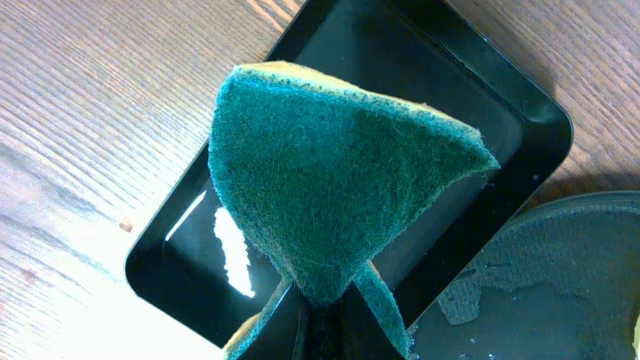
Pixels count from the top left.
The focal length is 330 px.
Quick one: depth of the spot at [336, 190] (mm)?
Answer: 74 mm from the camera.
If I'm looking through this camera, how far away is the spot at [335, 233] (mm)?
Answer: It's about 75 mm away.
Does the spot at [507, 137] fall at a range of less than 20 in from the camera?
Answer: Yes.
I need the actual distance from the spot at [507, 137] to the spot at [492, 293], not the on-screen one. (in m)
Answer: 0.129 m
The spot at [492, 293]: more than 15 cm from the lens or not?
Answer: Yes.
